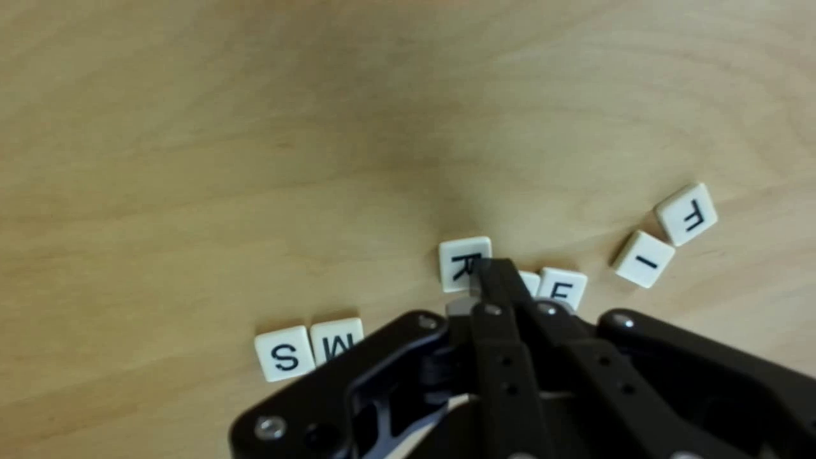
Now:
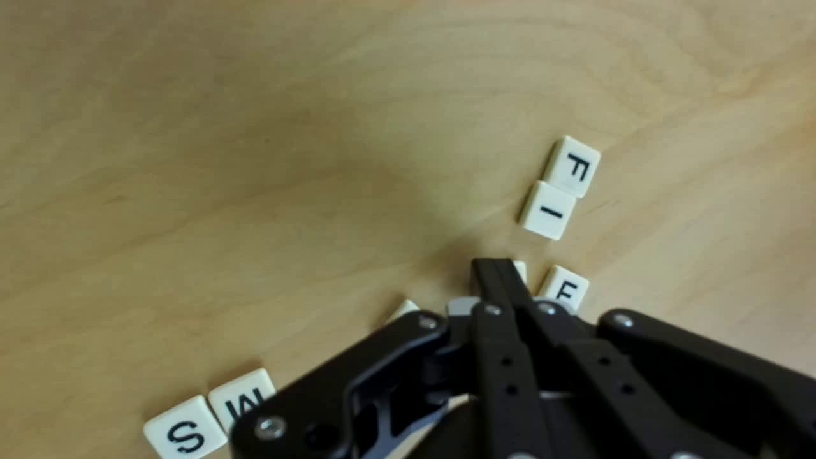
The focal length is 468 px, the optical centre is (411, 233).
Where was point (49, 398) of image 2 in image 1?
[190, 294]
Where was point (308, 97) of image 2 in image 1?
[465, 90]
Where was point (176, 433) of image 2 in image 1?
[278, 352]
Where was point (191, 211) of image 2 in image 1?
[339, 169]
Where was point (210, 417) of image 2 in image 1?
[307, 347]
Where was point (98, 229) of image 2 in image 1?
[262, 166]
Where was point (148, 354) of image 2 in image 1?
[273, 280]
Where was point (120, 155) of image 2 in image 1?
[296, 108]
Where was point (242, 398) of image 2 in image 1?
[337, 338]
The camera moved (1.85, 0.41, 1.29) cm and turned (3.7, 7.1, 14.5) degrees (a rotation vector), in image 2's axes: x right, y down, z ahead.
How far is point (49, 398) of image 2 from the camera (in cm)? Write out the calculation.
In image 1: (190, 294)
Lens distortion: small
With the camera's turn undone = (190, 294) rotated by (-3.7, -7.1, -14.5) degrees = (140, 396)
Shift in x = 140 - 49 = 91 px
Pixels from centre = 140 - 411 = -271 px
Depth = (focal length * move right - pixels from centre * move ahead) / shift = (468 * 1.85 - (-271) * 1.29) / 91 = (865.8 - (-349.59)) / 91 = 1215.39 / 91 = 13.4 cm
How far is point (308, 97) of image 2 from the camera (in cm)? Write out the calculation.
In image 1: (465, 90)
Lens distortion: small
With the camera's turn undone = (465, 90) rotated by (-3.7, -7.1, -14.5) degrees = (374, 121)
Shift in x = 374 - 308 = 66 px
Pixels from centre = 374 - 411 = -37 px
Depth = (focal length * move right - pixels from centre * move ahead) / shift = (468 * 1.85 - (-37) * 1.29) / 66 = (865.8 - (-47.73)) / 66 = 913.53 / 66 = 13.8 cm
